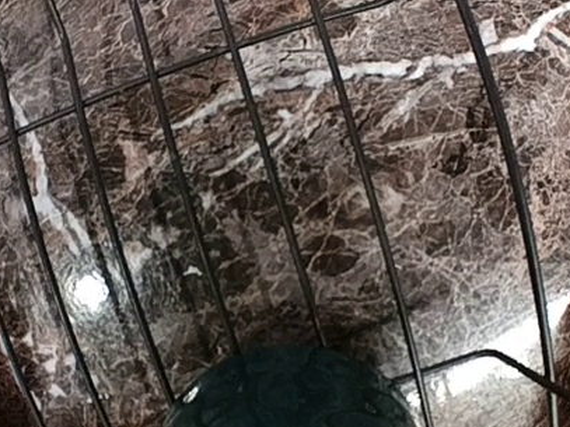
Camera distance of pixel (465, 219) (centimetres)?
I'd say 16.6 centimetres.
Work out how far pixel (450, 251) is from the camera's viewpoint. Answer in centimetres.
I'd say 16.6 centimetres.
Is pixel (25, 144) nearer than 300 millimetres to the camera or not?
yes
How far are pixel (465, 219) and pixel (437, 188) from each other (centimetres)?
About 1.5 centimetres, straight-line.
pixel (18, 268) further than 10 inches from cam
no
